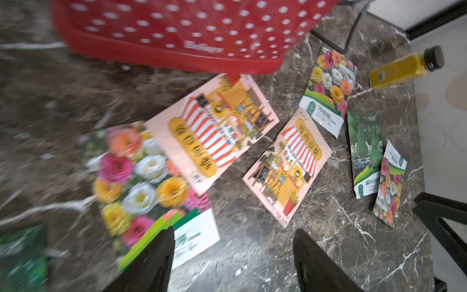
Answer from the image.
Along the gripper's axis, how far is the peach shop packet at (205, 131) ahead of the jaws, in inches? 6.0 in
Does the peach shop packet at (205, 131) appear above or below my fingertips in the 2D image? above
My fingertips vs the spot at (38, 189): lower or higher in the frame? lower
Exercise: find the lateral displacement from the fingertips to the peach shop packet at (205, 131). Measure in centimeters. 3.7 cm to the left
